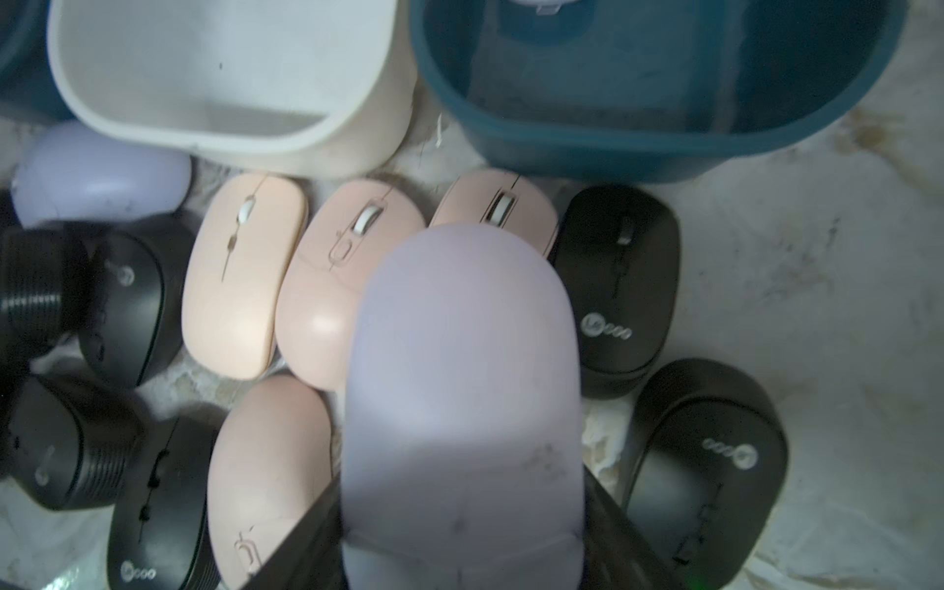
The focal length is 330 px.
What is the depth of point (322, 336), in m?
0.162
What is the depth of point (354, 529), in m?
0.069
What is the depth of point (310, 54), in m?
0.201
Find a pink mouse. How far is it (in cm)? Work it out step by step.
Position in the image: (368, 216)
Edge pixels: (292, 371), (387, 185)
Size in the image = √((387 − 292)² + (371 − 185)²) = 209 px
Actual size ≈ 10.4 cm
Distance = focal length × actual size / size in the image = 330 × 10.4 / 209 = 16.4 cm
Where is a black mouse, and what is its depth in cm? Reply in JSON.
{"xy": [617, 249], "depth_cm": 15.1}
